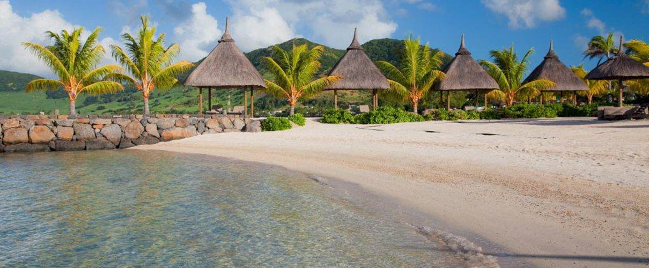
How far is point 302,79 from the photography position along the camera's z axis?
23531 mm

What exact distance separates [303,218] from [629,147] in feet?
26.2

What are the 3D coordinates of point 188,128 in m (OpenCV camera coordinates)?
(-5.41, -0.20, 19.09)

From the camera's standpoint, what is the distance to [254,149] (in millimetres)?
14656

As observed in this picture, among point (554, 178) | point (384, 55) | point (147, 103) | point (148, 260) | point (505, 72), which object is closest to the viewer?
point (148, 260)

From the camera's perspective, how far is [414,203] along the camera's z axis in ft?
21.9

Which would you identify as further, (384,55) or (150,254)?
(384,55)

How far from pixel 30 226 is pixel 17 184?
161 inches

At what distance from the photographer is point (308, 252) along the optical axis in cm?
494

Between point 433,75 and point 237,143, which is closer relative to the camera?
point 237,143

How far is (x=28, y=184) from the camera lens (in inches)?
376

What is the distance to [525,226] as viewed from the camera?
5172mm

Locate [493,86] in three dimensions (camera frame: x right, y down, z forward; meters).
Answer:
(9.58, -2.72, 27.17)

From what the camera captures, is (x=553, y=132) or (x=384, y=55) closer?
(x=553, y=132)

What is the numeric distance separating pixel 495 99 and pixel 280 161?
3149 cm

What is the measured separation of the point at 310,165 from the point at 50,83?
1732 cm

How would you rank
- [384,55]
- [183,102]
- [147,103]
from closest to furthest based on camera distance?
[147,103] → [183,102] → [384,55]

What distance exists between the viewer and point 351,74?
982 inches

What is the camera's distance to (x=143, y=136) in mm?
18438

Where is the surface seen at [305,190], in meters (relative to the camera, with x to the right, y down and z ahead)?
(-0.31, 0.96, 8.14)

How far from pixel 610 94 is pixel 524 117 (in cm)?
1684

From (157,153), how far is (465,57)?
65.3 ft

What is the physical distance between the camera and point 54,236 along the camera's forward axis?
5.75 meters
